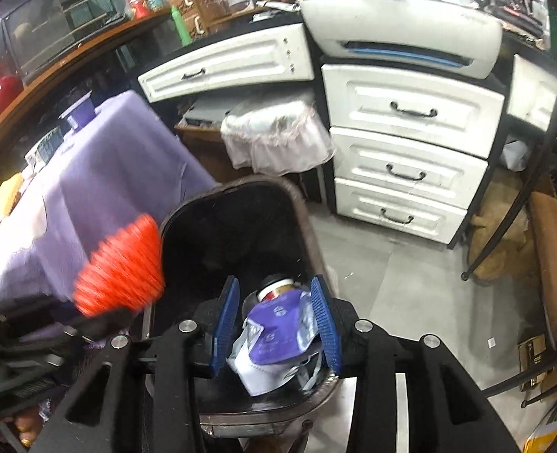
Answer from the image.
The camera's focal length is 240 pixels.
range to pixel (170, 40) = 37.9 inches
closer to camera (pixel (421, 82) vs pixel (325, 207)) = Pixel (421, 82)
farther of pixel (403, 43) and pixel (79, 259) = Pixel (403, 43)
distance between pixel (403, 43) and pixel (421, 82) = 3.9 inches
farther from viewpoint pixel (335, 151) vs pixel (386, 349) = Pixel (335, 151)
